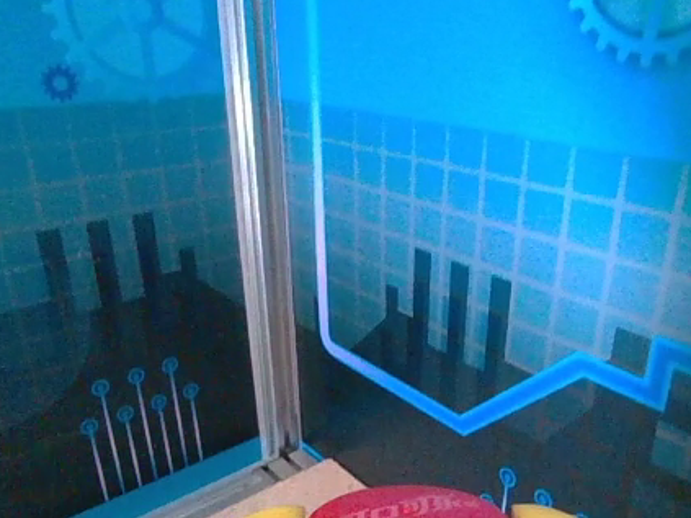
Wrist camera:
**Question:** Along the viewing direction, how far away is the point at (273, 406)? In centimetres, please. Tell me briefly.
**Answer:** Depth: 77.3 cm.

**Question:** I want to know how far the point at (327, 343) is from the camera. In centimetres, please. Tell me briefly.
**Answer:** 69.8 cm from the camera.

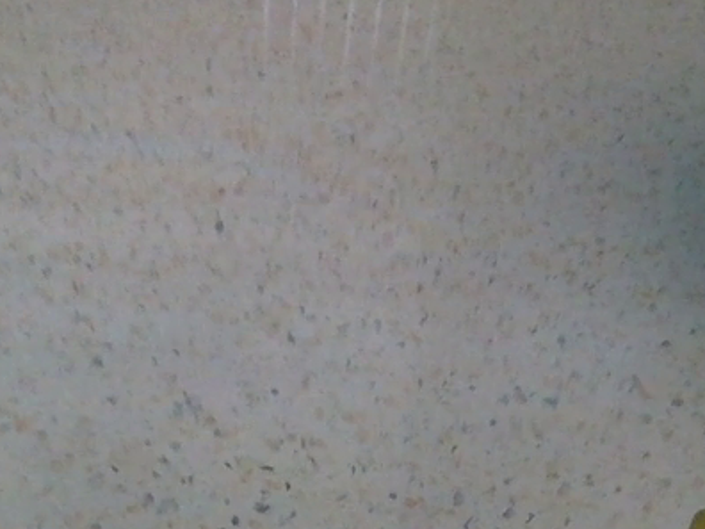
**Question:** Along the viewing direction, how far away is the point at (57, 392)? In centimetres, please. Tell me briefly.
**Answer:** Depth: 19.8 cm.

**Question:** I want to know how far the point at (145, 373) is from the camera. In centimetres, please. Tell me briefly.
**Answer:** 20.6 cm from the camera.

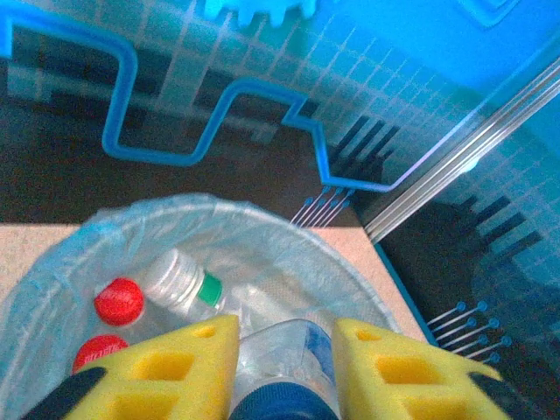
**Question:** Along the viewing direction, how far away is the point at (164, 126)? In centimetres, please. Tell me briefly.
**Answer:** Depth: 41.7 cm.

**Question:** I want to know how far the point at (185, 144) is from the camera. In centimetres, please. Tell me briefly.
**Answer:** 45.2 cm from the camera.

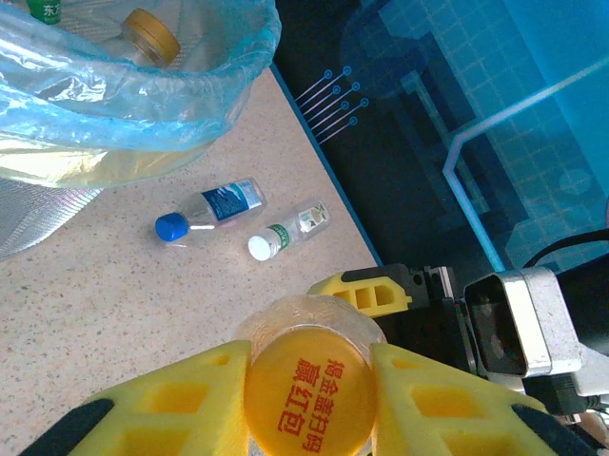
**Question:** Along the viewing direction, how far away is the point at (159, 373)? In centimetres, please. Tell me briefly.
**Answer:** Depth: 7.2 cm.

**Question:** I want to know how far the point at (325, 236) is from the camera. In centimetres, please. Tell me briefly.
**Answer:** 69.1 cm from the camera.

